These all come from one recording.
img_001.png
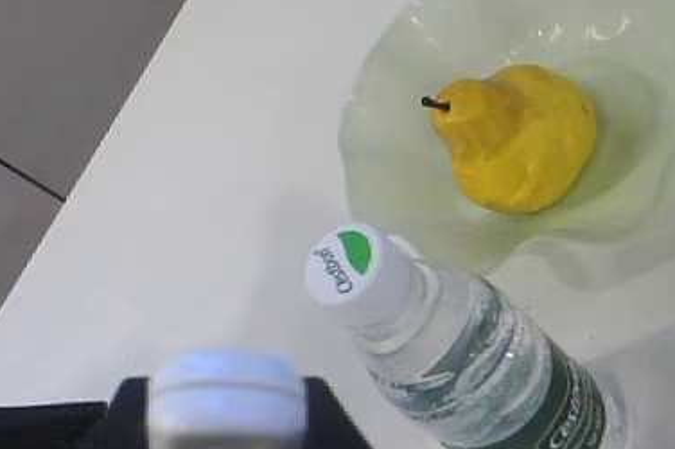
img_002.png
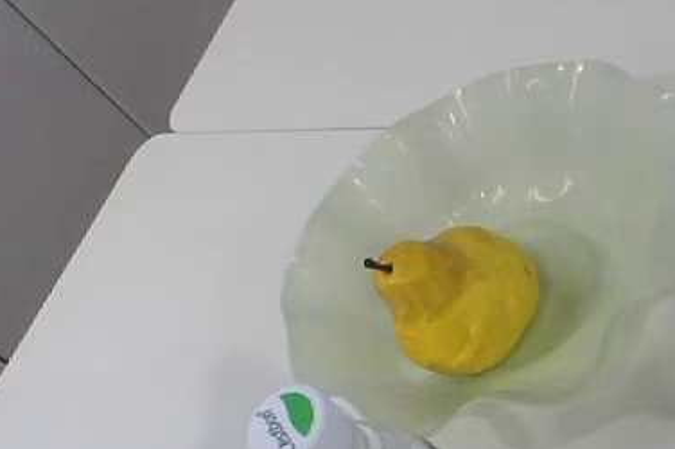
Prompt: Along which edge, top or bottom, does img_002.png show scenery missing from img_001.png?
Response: top

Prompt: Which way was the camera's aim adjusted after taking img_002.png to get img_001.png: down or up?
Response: down

